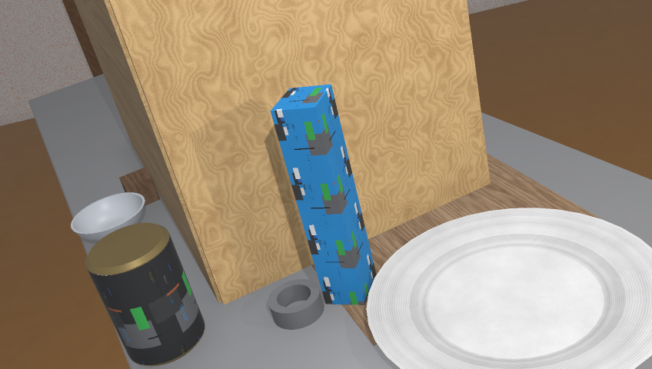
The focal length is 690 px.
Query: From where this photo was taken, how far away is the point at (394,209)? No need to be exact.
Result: ~72 centimeters.
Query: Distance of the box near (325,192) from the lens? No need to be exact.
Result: ~57 centimeters.
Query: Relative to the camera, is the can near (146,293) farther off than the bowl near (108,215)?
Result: No.
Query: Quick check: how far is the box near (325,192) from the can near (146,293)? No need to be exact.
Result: ~17 centimeters.
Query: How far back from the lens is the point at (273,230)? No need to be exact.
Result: ~67 centimeters.
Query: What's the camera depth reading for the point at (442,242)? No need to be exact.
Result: ~66 centimeters.
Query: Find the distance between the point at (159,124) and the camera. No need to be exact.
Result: ~59 centimeters.
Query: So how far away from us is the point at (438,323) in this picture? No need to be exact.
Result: ~58 centimeters.
